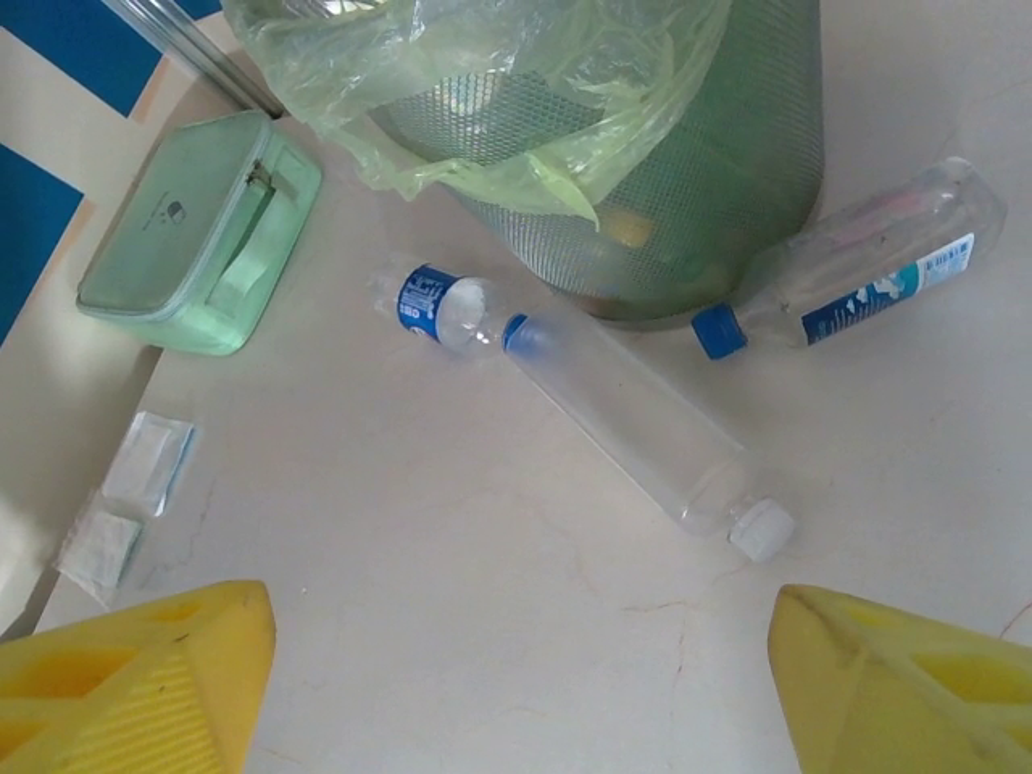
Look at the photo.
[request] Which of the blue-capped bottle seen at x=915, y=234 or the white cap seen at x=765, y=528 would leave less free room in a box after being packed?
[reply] the blue-capped bottle
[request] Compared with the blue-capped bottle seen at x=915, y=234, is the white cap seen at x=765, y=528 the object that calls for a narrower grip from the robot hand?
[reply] yes
